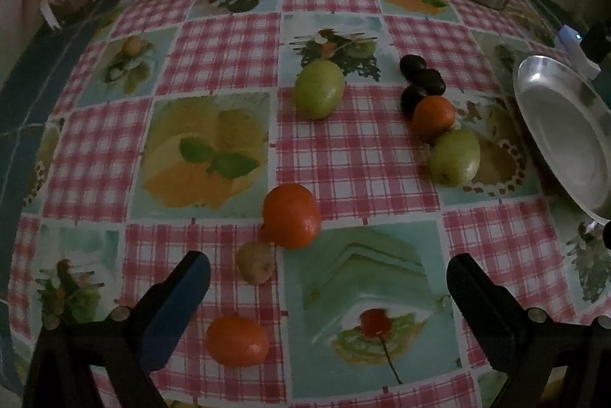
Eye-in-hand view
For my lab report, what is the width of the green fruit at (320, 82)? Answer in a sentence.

Edge to edge, the green fruit at (320, 82) spans 3.8 cm.

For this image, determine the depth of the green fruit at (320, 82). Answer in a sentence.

The depth of the green fruit at (320, 82) is 21.0 cm.

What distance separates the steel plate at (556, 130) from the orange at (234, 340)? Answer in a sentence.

The 3D distance between the steel plate at (556, 130) and the orange at (234, 340) comes to 37.9 cm.

